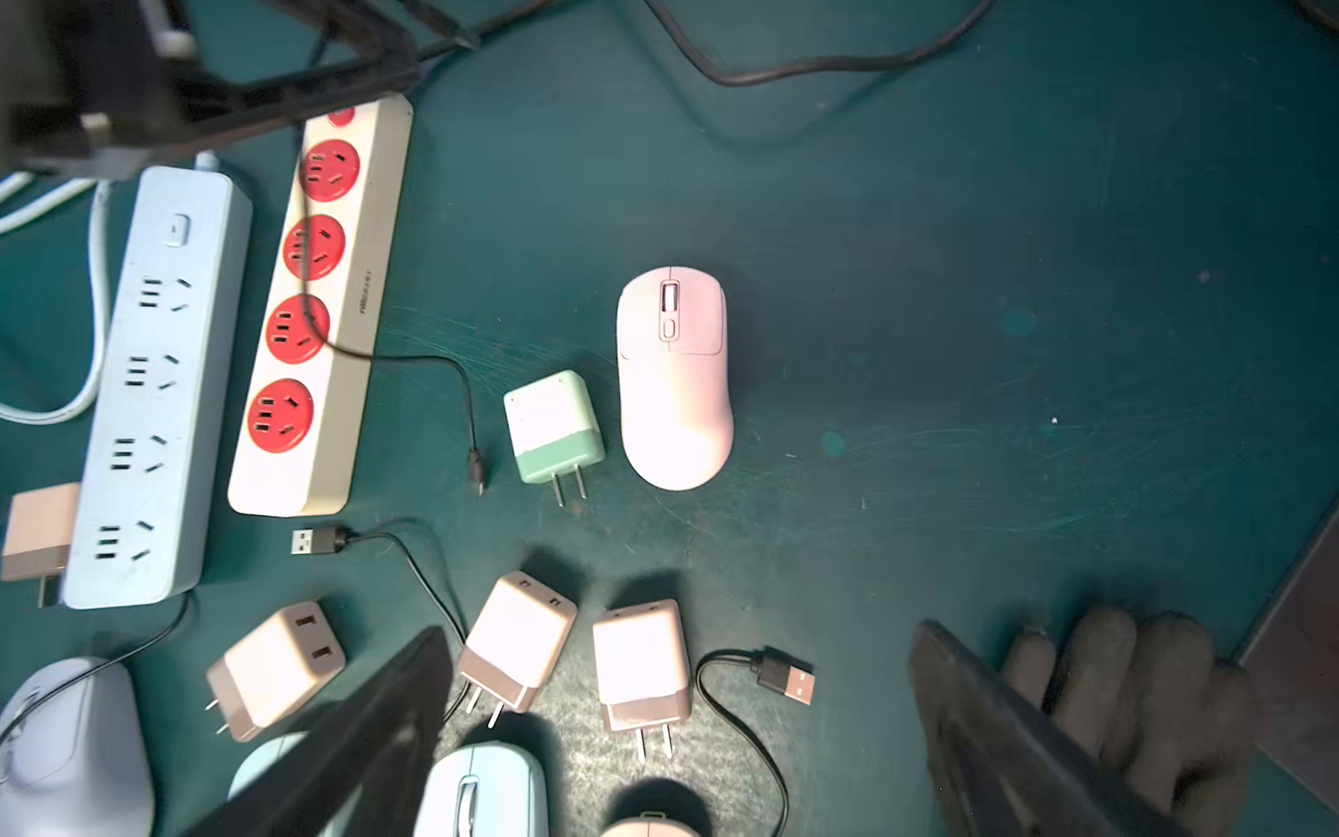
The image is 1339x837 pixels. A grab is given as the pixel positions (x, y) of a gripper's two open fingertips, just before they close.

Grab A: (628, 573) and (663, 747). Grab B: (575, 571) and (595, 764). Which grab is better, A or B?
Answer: A

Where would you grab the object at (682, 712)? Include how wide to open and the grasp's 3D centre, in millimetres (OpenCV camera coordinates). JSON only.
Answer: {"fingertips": [[584, 665], [709, 646]], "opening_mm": 65, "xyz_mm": [-12, 124, 239]}

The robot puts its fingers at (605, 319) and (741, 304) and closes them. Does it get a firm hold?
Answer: Yes

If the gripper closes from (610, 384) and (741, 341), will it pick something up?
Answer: Yes

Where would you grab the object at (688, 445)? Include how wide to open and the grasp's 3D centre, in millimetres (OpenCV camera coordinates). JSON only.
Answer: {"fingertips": [[607, 383], [746, 375]], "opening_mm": 78, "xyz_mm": [4, -8, 261]}

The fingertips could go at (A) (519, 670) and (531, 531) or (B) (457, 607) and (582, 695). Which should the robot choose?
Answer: B

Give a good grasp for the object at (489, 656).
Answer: [[478, 598], [582, 665]]

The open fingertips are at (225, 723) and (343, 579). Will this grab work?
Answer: Yes

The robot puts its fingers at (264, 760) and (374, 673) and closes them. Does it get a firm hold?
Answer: No

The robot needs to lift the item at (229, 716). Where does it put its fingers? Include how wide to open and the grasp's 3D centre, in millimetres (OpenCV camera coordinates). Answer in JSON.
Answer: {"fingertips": [[257, 594], [329, 741]], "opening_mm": 85, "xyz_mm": [-203, 136, 252]}

